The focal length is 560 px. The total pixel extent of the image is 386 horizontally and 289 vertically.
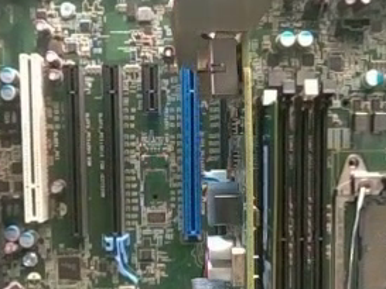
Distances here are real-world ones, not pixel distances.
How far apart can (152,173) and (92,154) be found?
1.31 inches

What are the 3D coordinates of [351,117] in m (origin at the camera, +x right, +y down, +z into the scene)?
(0.085, -0.014, 0.302)

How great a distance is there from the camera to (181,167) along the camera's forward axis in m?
0.30

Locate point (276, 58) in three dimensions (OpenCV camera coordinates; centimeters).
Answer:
(4.4, -4.5, 30.1)

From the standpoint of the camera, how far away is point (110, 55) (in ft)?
0.98

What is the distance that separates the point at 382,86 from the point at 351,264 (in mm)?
97

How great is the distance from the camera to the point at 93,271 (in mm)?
297

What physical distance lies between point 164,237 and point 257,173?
2.40 inches

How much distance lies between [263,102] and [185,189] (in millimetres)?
61

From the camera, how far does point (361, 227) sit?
0.982 feet

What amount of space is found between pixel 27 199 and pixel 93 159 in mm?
40

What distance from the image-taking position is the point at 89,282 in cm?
29.7

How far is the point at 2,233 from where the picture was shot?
290 mm

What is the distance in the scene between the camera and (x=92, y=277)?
0.975 feet

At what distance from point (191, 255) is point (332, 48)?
0.442 feet

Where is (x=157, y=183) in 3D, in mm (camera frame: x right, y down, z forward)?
(-19, 22, 299)

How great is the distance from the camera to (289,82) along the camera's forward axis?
0.928 feet

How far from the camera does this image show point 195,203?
0.29m
